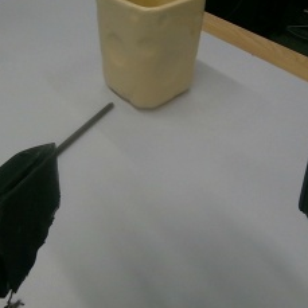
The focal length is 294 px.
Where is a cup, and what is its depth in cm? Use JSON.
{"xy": [148, 42], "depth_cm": 24.8}
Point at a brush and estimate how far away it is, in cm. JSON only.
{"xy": [83, 128], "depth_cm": 29.2}
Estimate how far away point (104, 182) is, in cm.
25.0
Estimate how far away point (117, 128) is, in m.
0.29
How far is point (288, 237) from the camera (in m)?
0.22
